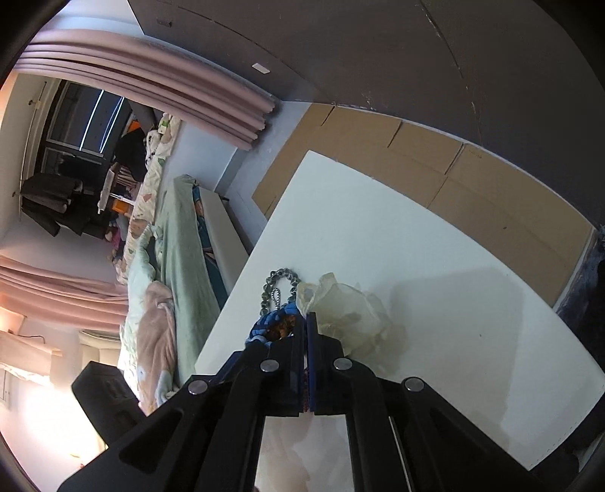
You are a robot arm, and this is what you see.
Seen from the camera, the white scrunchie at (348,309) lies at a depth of 139 millimeters.
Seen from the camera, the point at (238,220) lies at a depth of 1434 millimeters.
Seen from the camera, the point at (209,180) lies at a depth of 1603 millimeters.
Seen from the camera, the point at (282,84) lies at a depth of 1041 millimeters.
